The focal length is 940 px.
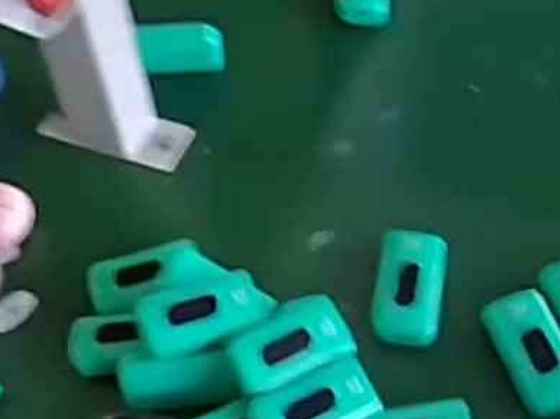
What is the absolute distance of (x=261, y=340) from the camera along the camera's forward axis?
1.649 ft

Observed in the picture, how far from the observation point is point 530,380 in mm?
516

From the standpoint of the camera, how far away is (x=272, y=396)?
1.599ft

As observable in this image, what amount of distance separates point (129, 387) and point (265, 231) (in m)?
0.304

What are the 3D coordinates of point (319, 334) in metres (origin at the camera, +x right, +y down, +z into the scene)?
(0.021, 0.068, 0.509)

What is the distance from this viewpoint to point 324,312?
0.519 meters

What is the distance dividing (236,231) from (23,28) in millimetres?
380

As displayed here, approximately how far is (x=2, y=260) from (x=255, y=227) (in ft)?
0.798

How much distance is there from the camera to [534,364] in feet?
1.691

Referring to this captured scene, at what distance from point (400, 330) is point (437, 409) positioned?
54mm

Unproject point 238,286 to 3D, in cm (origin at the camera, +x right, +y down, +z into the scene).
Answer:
(-2.3, 4.4, 52.7)

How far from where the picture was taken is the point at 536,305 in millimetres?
535

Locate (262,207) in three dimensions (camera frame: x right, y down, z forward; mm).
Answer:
(-15, -2, 812)

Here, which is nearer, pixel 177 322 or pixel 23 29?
pixel 23 29

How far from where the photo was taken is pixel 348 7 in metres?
0.713

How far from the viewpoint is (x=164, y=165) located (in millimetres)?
643

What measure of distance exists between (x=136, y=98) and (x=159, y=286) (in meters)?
0.161

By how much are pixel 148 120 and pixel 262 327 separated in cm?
20.3

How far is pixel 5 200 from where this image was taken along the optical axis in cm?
61.7
